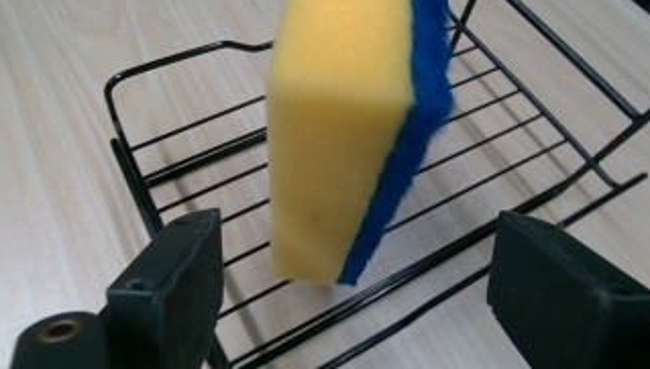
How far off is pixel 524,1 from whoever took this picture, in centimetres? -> 34.2 cm
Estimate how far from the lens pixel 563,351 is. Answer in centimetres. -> 7.7 cm
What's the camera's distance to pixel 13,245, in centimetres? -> 20.5 cm
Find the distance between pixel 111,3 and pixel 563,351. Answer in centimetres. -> 32.4 cm
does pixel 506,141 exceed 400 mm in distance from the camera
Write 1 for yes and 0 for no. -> 0
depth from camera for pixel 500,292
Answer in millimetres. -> 99 mm
